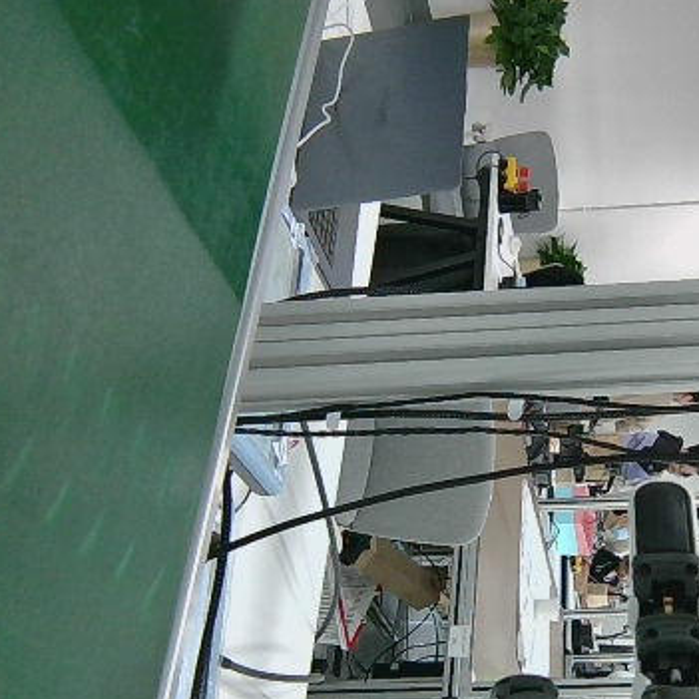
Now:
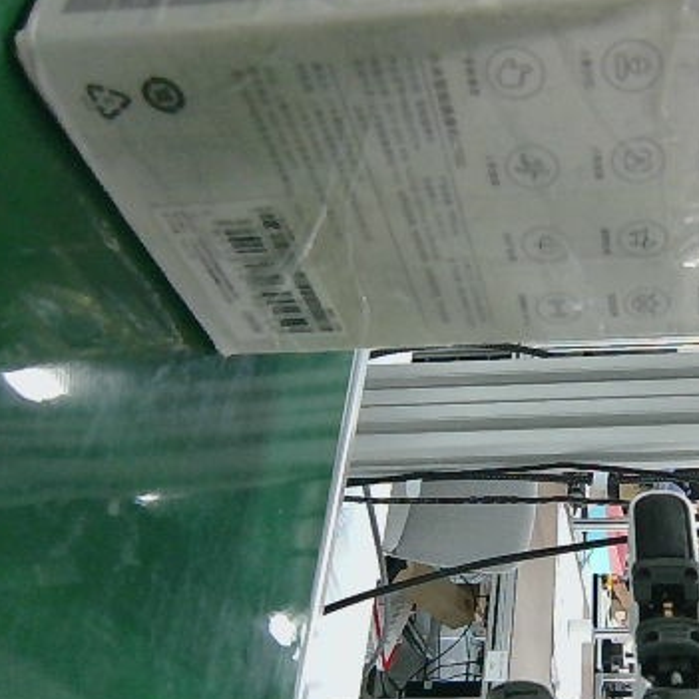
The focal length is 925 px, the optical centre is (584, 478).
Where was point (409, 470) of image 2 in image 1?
[329, 403]
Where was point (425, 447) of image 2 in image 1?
[343, 379]
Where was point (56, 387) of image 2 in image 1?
out of view
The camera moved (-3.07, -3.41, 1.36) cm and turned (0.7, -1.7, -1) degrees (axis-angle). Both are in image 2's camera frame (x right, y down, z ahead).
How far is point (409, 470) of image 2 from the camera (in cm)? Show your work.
Same point in image 1: (329, 403)
Lens distortion: small
Without the rotation = (329, 403) rotated by (-0.7, 1.7, 1) degrees = (360, 411)
Shift in y = 411 - 470 = -59 px
Pixels from centre = 411 - 478 = -67 px
Depth = (focal length · move down - pixels from centre · move ahead) / shift = (925 · (-3.41) - (-67) · 1.36) / (-59) = (-3154.25 - (-91.12)) / (-59) = -3063.13 / (-59) = 51.9 cm
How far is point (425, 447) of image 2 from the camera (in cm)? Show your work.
Same point in image 1: (343, 379)
Lens distortion: small
Without the rotation = (343, 379) rotated by (-0.7, 1.7, 1) degrees = (374, 387)
Shift in y = 387 - 447 = -60 px
Pixels from centre = 387 - 478 = -91 px
Depth = (focal length · move down - pixels from centre · move ahead) / shift = (925 · (-3.41) - (-91) · 1.36) / (-60) = (-3154.25 - (-123.76)) / (-60) = -3030.49 / (-60) = 50.5 cm
